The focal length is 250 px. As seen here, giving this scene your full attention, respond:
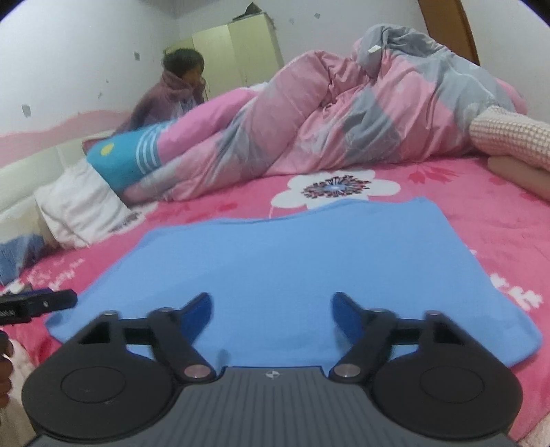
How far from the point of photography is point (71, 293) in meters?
0.187

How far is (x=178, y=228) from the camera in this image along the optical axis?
43.7cm

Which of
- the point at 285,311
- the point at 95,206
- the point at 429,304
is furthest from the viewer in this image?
the point at 95,206

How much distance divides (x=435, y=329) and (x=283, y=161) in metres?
0.589

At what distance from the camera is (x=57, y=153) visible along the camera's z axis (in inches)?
36.66

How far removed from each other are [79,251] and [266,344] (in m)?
0.594

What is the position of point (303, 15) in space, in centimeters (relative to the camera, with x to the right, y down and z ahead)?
(29.6, -214.8, 181.8)

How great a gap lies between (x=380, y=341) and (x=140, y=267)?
0.351 m

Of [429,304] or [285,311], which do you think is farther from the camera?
[285,311]

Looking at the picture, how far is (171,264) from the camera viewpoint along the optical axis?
1.063 ft

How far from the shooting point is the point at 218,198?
60.2 cm

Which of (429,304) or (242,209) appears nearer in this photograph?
(429,304)

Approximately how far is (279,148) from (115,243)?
1.480ft

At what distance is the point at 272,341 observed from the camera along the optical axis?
17.5 cm

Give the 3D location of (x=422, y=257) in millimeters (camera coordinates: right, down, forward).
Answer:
(136, 19, 207)

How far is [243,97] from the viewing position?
2.323 ft

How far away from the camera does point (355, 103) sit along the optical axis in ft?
1.762

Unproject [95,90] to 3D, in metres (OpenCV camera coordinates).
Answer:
(-1.157, -0.954, 1.184)

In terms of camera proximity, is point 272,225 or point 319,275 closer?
point 319,275

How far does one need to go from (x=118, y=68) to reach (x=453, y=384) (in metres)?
2.169

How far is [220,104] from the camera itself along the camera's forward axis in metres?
0.701

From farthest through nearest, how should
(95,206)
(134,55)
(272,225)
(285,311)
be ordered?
1. (134,55)
2. (95,206)
3. (272,225)
4. (285,311)

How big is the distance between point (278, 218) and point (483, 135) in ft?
1.522
